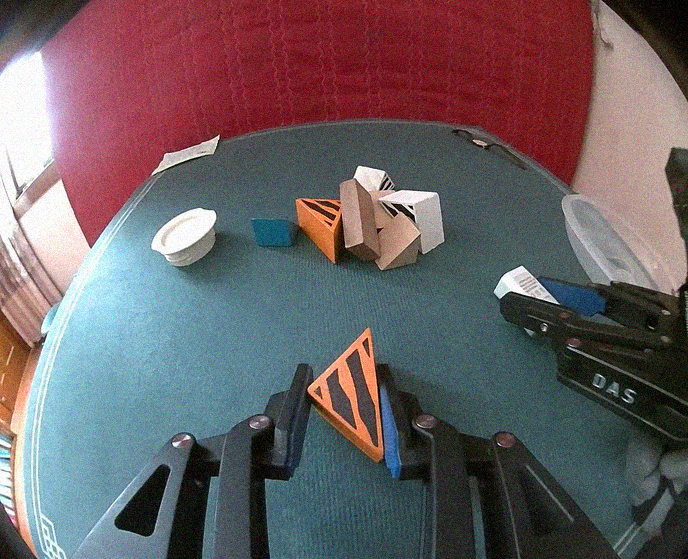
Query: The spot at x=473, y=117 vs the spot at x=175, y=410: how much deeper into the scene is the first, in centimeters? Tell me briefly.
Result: That's about 37.2cm.
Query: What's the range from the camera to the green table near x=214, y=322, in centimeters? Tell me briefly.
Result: The camera is 15.7cm from the green table near x=214, y=322.
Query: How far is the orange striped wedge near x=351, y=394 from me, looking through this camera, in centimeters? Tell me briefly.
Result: Its depth is about 9.8cm.
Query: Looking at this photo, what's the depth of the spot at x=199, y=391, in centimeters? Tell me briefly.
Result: Somewhere near 12.7cm.
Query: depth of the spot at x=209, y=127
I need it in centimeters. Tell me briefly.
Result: It's 44.0cm away.
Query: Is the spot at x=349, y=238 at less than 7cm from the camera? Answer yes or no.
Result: no
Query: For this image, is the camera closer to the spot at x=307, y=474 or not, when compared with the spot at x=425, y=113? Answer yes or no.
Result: yes
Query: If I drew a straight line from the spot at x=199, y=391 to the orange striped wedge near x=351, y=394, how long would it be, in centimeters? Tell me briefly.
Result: About 9.1cm apart.
